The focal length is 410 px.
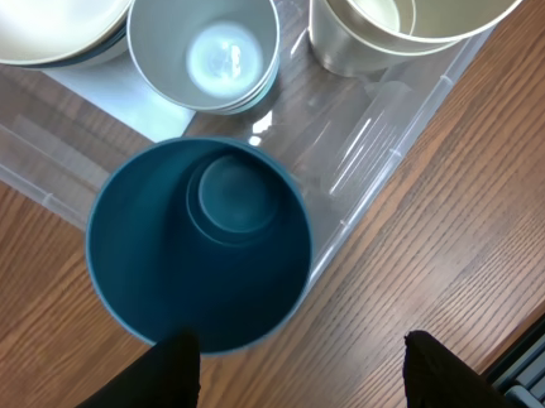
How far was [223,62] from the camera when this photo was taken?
0.911ft

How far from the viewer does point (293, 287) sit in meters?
0.188

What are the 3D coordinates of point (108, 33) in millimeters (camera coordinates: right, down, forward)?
(-101, -106, 260)

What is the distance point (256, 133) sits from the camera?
1.187 feet

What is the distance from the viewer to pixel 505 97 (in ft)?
1.162

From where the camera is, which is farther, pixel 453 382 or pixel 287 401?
pixel 287 401

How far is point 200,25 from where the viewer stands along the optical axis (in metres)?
0.269

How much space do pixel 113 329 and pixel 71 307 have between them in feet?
0.139

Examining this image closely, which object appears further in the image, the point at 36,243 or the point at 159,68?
the point at 36,243

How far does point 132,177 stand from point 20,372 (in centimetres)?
32.3

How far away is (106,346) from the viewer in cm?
39.8

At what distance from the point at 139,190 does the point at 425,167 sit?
26.0cm

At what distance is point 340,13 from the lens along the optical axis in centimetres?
17.3

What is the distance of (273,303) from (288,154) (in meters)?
0.190

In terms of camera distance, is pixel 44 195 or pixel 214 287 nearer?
pixel 214 287

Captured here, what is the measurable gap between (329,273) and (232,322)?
19.7cm

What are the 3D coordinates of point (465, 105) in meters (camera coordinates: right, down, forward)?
(0.175, -0.089, 0.356)

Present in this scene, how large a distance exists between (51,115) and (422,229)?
0.344 meters

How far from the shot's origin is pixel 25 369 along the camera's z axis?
403 mm

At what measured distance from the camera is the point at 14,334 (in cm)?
39.7

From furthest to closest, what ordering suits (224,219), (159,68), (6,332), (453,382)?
(6,332) > (224,219) > (159,68) > (453,382)

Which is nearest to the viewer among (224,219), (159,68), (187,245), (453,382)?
(453,382)

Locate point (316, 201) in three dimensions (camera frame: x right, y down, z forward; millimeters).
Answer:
(41, -2, 372)
